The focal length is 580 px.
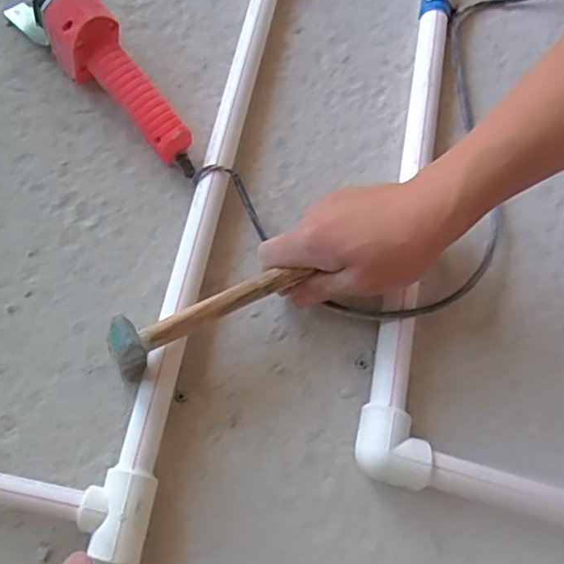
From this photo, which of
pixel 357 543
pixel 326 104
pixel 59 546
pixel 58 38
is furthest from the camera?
pixel 326 104

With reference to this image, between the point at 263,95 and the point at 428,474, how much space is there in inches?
13.98

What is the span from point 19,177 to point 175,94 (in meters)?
0.166

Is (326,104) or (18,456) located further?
(326,104)

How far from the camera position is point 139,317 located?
1.537 feet

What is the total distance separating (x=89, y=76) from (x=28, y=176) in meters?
0.107

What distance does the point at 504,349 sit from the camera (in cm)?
51.9

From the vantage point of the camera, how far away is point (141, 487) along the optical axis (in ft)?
1.291

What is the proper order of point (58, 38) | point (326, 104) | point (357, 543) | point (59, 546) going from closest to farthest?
1. point (59, 546)
2. point (357, 543)
3. point (58, 38)
4. point (326, 104)

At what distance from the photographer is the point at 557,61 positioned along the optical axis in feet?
1.314

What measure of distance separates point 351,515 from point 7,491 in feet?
0.804

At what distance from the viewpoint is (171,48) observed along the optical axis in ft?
1.826

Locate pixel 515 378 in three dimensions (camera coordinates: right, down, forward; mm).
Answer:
(182, 76, 510)

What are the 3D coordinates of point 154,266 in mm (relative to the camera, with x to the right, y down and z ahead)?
(-108, -13, 481)

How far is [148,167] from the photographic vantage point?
51.3cm

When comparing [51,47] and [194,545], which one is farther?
[51,47]

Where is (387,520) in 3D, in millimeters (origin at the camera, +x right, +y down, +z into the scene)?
(72, 171, 447)

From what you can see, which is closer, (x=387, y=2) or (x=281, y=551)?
(x=281, y=551)

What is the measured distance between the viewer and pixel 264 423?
0.460 meters

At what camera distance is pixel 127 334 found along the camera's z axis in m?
0.357

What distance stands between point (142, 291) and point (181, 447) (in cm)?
12.7

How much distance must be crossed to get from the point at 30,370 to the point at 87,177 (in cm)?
17.5

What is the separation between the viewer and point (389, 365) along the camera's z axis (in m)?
0.465
